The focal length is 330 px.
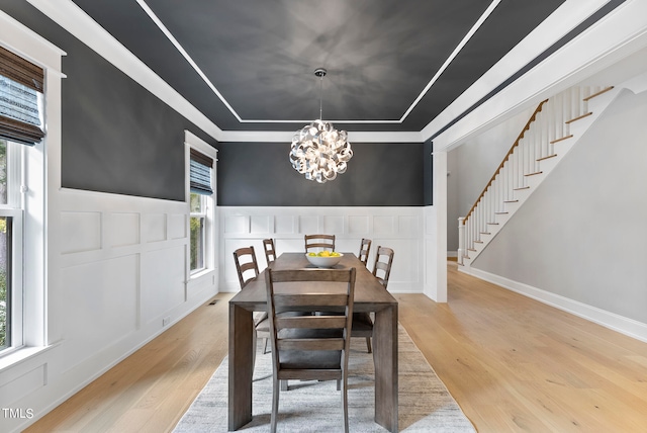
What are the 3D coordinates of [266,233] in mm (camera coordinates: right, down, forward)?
(-934, 273, 5383)

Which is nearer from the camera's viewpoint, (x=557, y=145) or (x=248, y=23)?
(x=248, y=23)

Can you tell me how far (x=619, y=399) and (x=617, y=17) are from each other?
7.93 ft

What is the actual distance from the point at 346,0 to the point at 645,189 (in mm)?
3533

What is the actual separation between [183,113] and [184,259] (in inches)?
70.3

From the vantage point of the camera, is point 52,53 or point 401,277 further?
point 401,277

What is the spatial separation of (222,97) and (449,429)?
3817 mm

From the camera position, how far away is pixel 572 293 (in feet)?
13.9

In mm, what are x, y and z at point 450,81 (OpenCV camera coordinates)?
(1305, -1388, 3387)

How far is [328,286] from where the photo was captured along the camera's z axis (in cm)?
221

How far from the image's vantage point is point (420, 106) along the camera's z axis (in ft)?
13.7

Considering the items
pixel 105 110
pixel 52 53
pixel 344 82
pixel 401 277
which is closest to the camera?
pixel 52 53

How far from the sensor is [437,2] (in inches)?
84.0

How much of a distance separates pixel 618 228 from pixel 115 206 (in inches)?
199

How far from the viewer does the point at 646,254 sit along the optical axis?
3326 millimetres

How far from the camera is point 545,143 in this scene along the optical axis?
4.82m

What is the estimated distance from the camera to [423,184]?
5449 millimetres

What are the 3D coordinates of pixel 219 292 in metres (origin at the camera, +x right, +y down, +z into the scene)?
(-1.68, 1.24, 5.34)

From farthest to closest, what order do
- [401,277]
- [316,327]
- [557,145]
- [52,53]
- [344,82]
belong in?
[401,277] > [557,145] > [344,82] > [52,53] > [316,327]

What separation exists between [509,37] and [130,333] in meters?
3.97

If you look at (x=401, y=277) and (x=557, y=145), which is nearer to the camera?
(x=557, y=145)

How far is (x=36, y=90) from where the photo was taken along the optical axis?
1.99m

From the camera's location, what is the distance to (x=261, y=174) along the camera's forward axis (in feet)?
17.8
